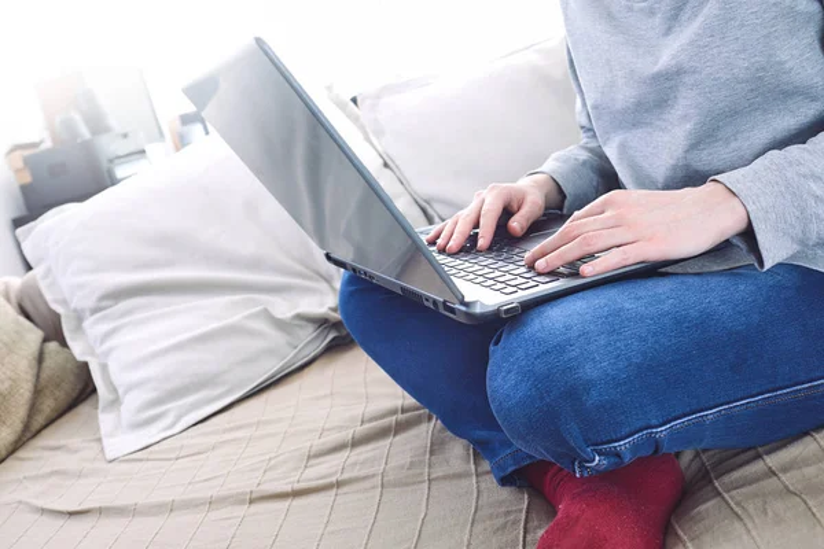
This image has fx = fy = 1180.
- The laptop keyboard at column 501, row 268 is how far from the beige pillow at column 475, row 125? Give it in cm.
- 68.5cm
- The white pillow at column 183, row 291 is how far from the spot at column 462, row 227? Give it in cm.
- 55.9cm
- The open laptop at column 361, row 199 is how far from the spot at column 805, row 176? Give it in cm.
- 35.6cm
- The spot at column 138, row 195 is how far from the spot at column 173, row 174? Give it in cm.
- 6.4cm
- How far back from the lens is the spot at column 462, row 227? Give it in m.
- 1.151m
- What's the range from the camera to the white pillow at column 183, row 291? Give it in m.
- 1.578m
